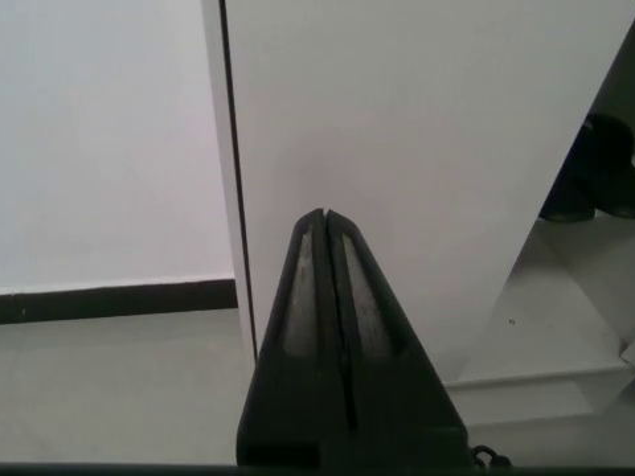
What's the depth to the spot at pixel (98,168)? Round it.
Depth: 0.59 m.
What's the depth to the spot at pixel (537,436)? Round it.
Depth: 0.68 m.
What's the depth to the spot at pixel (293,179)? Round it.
Depth: 0.30 m.
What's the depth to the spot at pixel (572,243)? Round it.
Depth: 0.71 m.
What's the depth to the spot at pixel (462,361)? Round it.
Depth: 0.52 m.
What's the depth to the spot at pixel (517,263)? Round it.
Depth: 0.73 m.
